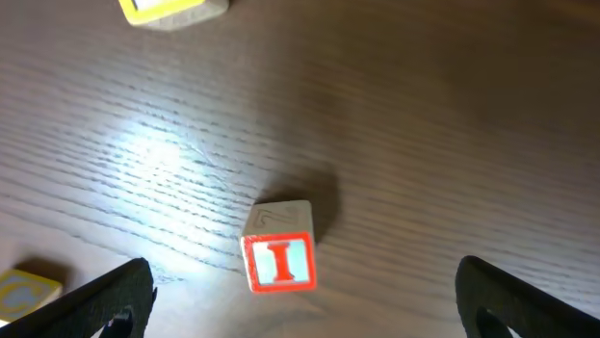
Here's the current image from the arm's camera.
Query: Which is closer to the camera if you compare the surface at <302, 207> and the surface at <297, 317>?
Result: surface at <302, 207>
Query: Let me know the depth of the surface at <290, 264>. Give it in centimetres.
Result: 13.5
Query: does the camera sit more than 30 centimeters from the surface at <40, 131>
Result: nope
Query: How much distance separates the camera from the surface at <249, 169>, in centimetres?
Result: 15.2
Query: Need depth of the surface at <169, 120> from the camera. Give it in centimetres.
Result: 14.5
